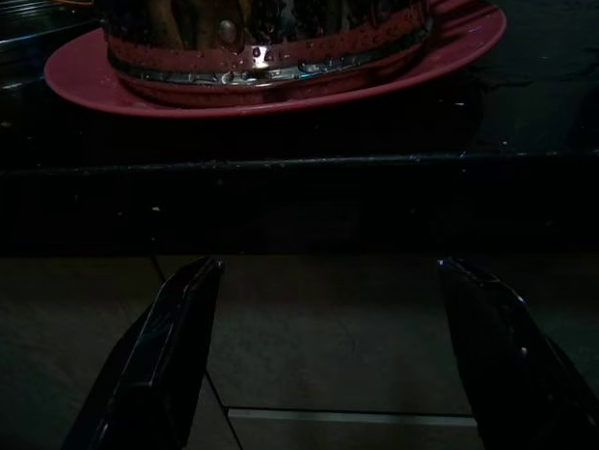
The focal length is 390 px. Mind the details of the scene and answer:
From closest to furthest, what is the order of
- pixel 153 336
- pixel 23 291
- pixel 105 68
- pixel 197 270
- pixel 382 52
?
1. pixel 153 336
2. pixel 197 270
3. pixel 382 52
4. pixel 105 68
5. pixel 23 291

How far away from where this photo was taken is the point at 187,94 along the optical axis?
0.162m

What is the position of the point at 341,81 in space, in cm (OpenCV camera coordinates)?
(1.7, -5.7, 15.7)

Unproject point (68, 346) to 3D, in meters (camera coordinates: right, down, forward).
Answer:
(-0.165, 0.086, 0.280)

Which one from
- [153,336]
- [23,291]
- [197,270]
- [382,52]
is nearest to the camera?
[153,336]

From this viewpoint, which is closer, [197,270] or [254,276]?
[197,270]

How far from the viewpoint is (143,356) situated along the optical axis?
71mm

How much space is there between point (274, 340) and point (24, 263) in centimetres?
15.2

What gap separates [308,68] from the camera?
152 mm

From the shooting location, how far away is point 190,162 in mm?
155

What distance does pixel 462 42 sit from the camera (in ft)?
0.582

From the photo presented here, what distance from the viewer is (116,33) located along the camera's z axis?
169mm

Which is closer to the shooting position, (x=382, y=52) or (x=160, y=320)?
(x=160, y=320)

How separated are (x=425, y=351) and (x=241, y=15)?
0.211m

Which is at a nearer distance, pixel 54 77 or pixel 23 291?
pixel 54 77

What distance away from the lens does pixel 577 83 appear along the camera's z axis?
16.9cm

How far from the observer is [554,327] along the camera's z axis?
0.722 feet

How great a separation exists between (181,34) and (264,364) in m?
0.210

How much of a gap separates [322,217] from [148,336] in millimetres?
100

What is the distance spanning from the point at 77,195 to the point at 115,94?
1.92 inches

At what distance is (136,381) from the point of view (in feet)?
0.216

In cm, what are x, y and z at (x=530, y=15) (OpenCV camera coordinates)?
(13.7, -12.4, 23.2)

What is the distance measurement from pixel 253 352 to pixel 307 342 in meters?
0.041
